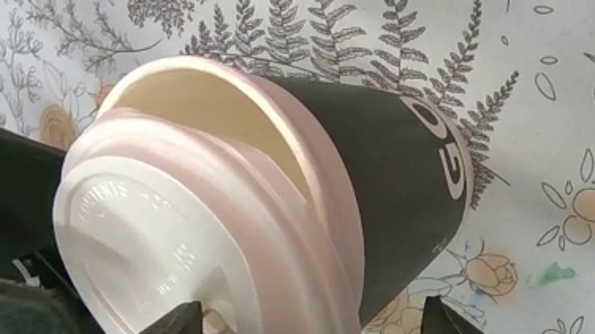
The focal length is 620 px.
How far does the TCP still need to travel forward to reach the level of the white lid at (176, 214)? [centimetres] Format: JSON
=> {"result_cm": 0.6}
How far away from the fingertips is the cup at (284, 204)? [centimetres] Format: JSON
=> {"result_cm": 3.6}
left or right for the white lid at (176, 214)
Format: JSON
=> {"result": "left"}
